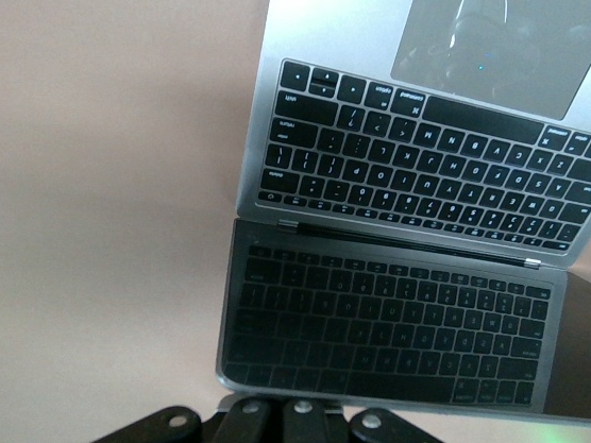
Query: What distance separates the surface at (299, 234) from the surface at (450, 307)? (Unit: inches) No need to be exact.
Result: 5
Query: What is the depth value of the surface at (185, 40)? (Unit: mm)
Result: 256
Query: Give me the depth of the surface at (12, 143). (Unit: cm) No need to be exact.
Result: 28
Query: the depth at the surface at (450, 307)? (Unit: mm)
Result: 272
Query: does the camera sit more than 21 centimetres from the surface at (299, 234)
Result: Yes
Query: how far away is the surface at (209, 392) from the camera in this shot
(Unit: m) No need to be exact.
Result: 0.41
